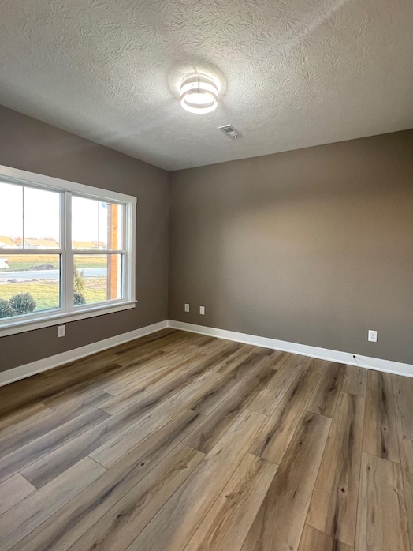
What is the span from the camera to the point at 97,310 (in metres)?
3.47

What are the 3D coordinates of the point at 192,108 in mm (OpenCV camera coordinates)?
(-105, -1321, 2071)

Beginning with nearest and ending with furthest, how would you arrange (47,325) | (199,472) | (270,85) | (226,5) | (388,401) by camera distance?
(226,5), (199,472), (270,85), (388,401), (47,325)

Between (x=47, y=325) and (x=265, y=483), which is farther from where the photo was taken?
(x=47, y=325)

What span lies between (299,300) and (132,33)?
3.02 metres

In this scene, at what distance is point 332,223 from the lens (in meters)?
3.13

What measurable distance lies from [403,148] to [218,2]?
2409 millimetres

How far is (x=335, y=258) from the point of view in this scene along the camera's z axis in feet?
10.3

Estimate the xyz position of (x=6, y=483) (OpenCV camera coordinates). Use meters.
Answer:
(-1.11, 1.15, 1.62)

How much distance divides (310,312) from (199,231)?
1.99 meters

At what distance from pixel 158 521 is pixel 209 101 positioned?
8.59 feet

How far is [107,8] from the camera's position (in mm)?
1417

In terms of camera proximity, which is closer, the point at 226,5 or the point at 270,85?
the point at 226,5

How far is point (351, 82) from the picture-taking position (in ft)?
6.33

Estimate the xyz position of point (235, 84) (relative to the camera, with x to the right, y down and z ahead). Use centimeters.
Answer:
(22, -148, 200)

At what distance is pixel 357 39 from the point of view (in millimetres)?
1529

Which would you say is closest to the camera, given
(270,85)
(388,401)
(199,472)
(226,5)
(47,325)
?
(226,5)

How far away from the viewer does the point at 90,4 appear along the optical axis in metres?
1.40

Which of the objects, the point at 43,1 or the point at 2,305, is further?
the point at 2,305

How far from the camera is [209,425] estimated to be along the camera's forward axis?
81.8 inches

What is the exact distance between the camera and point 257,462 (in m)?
1.74

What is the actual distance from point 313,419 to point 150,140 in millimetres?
3254

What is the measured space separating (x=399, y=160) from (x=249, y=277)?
216 cm
